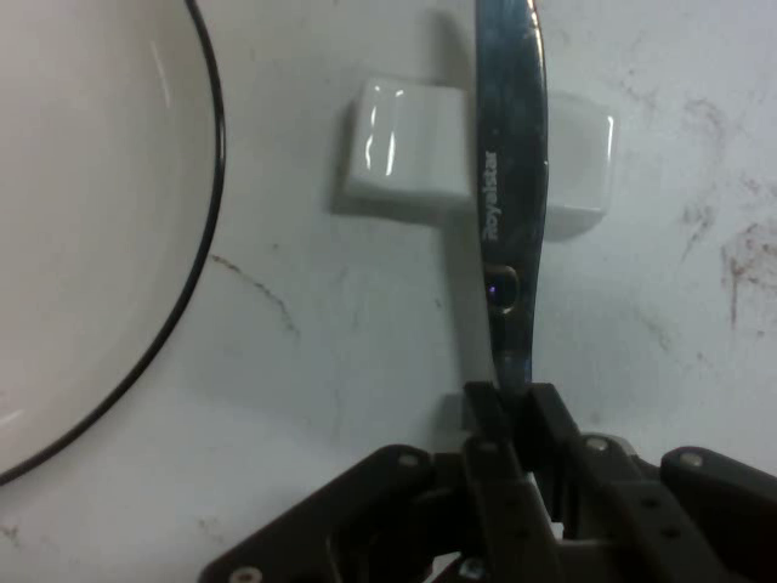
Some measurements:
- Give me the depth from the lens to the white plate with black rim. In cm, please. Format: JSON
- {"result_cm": 20.1}
